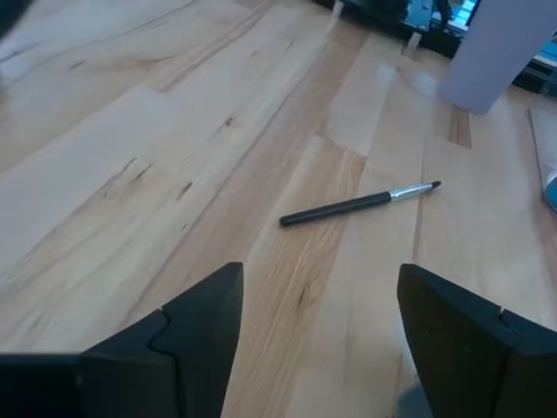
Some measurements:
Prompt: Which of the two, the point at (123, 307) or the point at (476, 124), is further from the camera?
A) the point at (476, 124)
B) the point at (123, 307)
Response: A

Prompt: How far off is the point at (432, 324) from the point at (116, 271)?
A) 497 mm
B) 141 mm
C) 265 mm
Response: B

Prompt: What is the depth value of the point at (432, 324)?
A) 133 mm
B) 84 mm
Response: B

